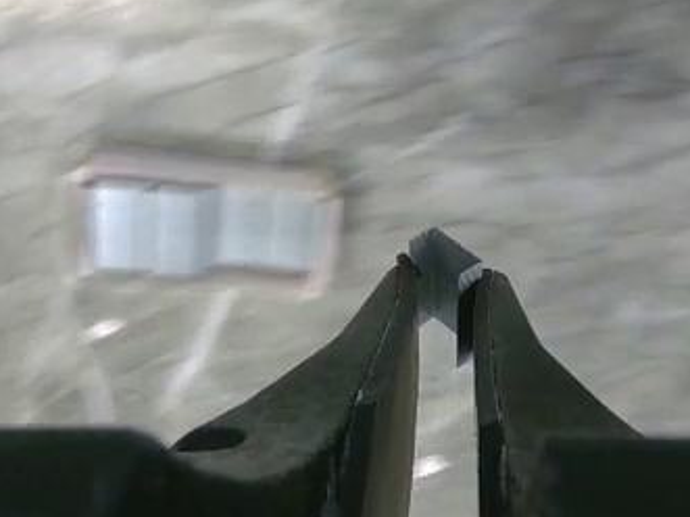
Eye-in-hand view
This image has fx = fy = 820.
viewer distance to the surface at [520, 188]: 20.8 cm
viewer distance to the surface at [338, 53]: 18.6 cm
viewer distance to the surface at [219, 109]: 19.4 cm
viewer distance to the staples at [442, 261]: 14.7 cm
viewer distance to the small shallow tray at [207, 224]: 21.1 cm
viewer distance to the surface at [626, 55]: 18.7 cm
